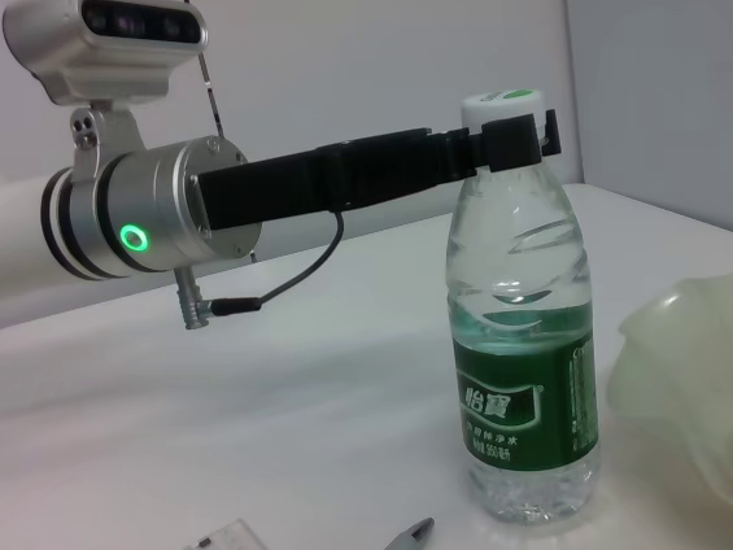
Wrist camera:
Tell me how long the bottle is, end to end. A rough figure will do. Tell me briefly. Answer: Around 0.18m long.
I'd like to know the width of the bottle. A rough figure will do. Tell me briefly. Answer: Around 0.06m, I'd say.
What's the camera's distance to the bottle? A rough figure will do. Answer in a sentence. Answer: It's roughly 0.30m from the lens.
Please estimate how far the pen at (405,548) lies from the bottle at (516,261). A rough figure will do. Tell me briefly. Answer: roughly 0.13m
